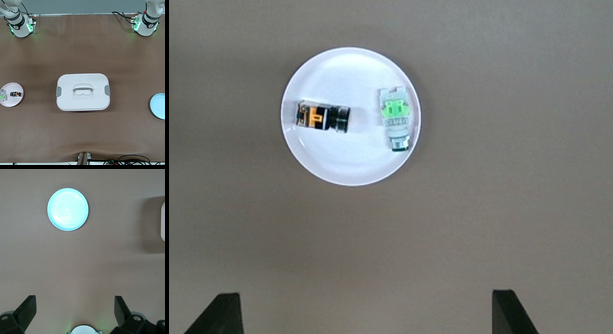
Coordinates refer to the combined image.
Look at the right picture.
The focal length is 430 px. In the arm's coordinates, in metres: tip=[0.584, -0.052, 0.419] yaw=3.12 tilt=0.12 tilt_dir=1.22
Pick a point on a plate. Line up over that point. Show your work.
Plate: at (348, 165)
Where the gripper would land: (395, 119)
Error right in the image ≈ -0.066 m
Error up in the image ≈ -0.067 m
Image right, in the arm's axes = (cos(yaw), sin(yaw)) = (cos(3.12), sin(3.12)) = (-1.000, 0.022)
Image up, in the arm's axes = (-sin(yaw), cos(yaw)) = (-0.022, -1.000)
Move = error right × image right + error up × image up = -0.066 × (-1.000, 0.022) + (-0.067) × (-0.022, -1.000) = (0.067, 0.066) m
New position = tip + move = (0.584, -0.052) + (0.067, 0.066) = (0.651, 0.014) m
Distance to move = √(0.067² + 0.066²) = 0.094 m
Lined up before moving (within 0.02 m)? 0.094 ≥ 0.02, so no
